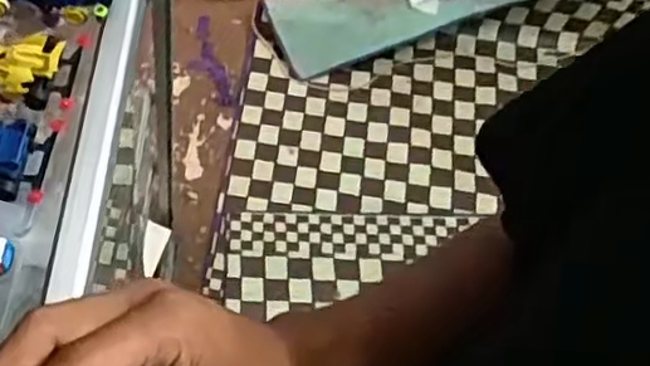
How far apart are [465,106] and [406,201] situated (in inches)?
13.38

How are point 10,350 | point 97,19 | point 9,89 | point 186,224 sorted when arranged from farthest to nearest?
point 186,224
point 97,19
point 9,89
point 10,350

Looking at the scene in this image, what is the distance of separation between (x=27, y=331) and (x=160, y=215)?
1355mm

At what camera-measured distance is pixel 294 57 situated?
216.1 cm

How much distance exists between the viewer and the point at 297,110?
209.2 cm

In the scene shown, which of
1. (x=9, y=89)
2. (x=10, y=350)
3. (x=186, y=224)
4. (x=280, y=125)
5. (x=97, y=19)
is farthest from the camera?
(x=280, y=125)

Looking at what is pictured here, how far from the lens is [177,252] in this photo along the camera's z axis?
1.766 m

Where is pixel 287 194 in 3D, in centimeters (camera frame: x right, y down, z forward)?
(-10.2, 2.8, 192.6)

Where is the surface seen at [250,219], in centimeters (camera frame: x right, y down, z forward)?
(-18.7, 8.9, 186.9)

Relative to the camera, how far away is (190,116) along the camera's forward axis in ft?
6.514

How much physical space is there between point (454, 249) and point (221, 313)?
181mm

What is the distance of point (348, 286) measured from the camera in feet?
6.069

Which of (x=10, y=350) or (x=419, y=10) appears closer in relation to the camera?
(x=10, y=350)

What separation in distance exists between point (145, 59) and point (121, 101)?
0.279 ft

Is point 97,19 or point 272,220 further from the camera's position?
point 272,220

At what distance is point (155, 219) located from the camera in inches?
63.78

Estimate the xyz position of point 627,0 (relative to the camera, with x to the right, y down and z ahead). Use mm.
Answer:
(767, -480, 2196)

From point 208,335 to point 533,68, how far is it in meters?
2.070

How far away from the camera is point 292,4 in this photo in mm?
2145

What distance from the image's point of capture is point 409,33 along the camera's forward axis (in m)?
2.116

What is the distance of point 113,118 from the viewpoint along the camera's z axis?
1295 millimetres

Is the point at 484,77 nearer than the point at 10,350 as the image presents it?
No

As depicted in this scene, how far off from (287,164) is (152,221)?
476mm
